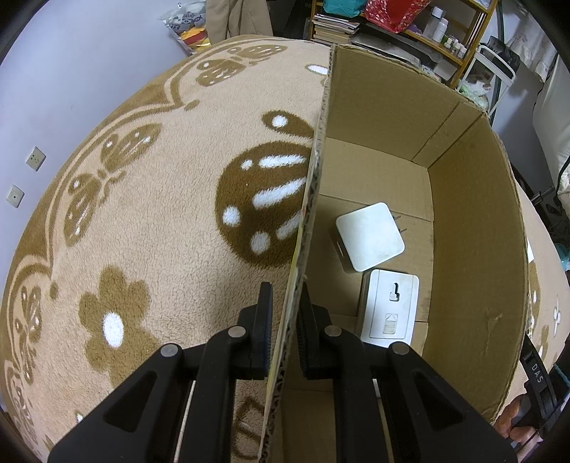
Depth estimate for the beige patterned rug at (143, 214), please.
181 mm

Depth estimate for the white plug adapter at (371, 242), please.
155 mm

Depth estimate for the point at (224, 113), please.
222 mm

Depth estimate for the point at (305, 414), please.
128 mm

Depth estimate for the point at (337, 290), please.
159 mm

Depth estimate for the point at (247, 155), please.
200 mm

